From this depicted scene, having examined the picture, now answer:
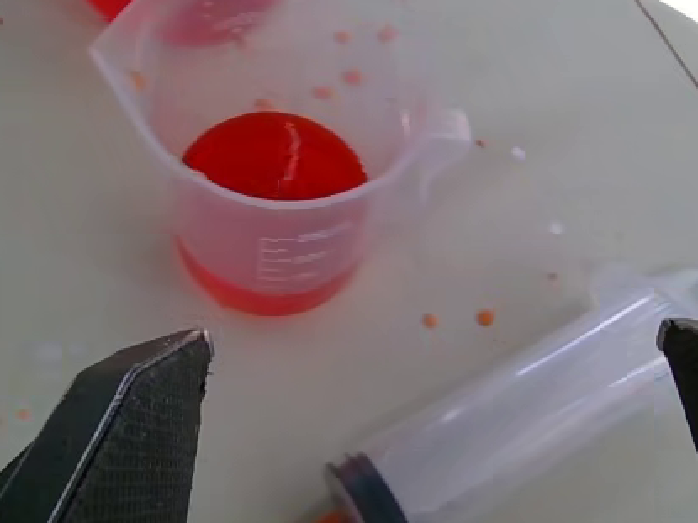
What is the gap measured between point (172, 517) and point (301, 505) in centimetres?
13.2

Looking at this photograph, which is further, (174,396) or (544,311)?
(544,311)

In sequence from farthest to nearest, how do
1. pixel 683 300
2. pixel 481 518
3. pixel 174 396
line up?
pixel 683 300 > pixel 481 518 > pixel 174 396

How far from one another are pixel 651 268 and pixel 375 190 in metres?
0.135

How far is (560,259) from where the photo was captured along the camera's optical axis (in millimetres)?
256

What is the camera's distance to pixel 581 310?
24.7 centimetres

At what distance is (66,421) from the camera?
6.9 cm

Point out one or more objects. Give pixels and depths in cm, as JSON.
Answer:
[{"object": "syringe", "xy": [518, 424], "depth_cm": 21.9}]

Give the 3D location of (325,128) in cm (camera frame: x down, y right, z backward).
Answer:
(-4.5, -0.8, -22.9)

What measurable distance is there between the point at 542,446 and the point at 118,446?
177mm

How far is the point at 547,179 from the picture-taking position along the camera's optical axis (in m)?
0.275

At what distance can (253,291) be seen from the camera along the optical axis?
0.707 ft

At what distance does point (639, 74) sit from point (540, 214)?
0.101 meters

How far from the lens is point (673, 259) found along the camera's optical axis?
0.872 ft

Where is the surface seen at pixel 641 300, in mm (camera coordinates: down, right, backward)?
(15, 114, -252)

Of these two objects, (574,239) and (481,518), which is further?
(574,239)

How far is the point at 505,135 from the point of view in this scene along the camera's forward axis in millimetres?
282

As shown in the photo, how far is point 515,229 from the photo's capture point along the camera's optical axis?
0.261 m
